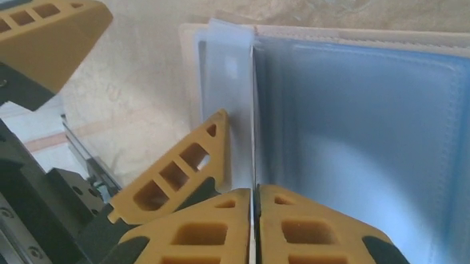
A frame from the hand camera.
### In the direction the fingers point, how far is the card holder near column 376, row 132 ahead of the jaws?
about 1.5 centimeters

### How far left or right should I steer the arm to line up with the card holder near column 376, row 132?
right: 3.8 centimeters

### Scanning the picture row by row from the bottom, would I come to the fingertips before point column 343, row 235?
no

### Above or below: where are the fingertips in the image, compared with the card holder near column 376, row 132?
below

